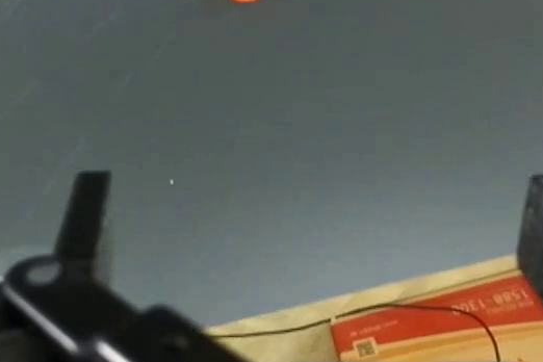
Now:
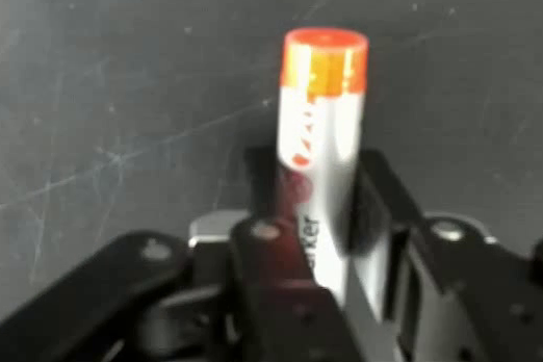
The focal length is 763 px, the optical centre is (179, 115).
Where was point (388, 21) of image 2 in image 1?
out of view
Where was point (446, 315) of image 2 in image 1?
on the gripper
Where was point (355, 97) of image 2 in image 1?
out of view
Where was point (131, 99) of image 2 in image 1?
out of view
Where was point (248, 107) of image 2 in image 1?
out of view
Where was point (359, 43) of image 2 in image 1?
out of view
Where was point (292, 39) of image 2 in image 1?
out of view
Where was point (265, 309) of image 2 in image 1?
on the gripper
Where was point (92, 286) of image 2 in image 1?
on the gripper
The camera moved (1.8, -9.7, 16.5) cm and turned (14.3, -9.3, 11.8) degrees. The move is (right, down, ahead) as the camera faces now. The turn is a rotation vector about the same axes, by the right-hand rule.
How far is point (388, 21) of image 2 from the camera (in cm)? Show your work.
Match in image 1: out of view, so can't triangulate
Depth ≈ 16.8 cm
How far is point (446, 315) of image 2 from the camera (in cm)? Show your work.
Match in image 1: it moves with the camera, so can't triangulate
Depth ≈ 11.1 cm
